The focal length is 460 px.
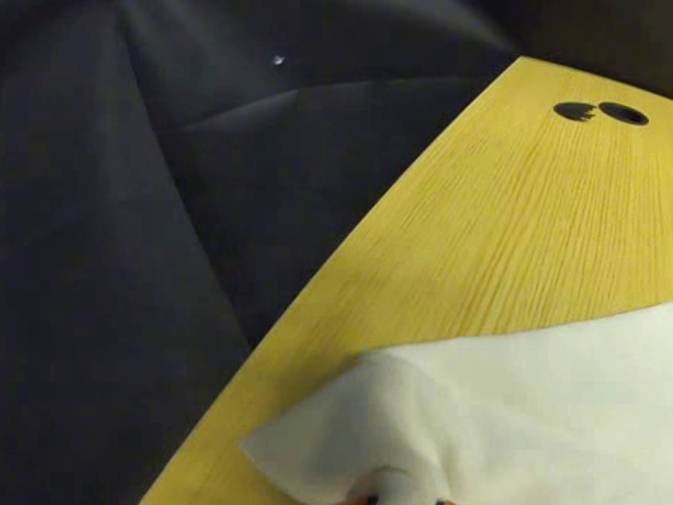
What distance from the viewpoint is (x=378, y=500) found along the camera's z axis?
0.120 metres

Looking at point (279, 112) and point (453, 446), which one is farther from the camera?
point (279, 112)

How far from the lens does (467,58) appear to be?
50.9 centimetres

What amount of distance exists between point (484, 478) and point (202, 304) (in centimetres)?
47.9

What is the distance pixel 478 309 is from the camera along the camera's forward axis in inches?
8.74

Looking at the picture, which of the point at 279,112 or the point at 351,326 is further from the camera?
the point at 279,112

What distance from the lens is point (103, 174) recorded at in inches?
16.93

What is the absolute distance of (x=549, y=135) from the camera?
361 millimetres

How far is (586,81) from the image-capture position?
1.525ft

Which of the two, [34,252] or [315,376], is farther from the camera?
[34,252]

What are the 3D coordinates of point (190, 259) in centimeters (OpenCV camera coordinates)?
(-18.0, 0.6, 53.7)

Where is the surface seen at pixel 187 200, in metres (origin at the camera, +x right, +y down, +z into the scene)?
(-0.179, -0.074, 0.521)

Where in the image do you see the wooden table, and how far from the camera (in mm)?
(526,204), 287 mm

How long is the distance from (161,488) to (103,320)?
14.26 inches

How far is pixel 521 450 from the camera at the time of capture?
15.1 centimetres

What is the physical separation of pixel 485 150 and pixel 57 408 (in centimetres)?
53.7

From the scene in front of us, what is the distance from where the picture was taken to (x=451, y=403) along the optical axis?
0.169 meters

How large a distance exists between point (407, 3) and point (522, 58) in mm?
173
